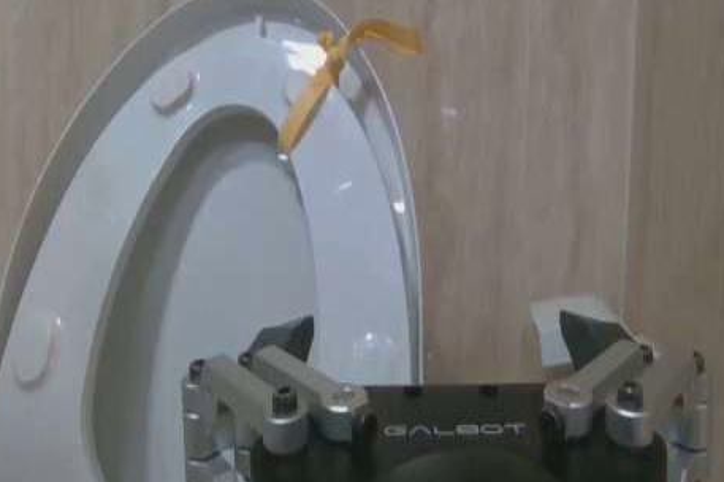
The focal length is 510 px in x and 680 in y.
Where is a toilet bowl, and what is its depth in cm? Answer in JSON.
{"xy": [178, 237], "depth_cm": 50.2}
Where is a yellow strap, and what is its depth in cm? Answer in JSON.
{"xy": [314, 92], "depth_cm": 48.5}
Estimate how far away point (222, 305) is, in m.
0.501
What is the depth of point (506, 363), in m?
0.715
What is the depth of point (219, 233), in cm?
51.0
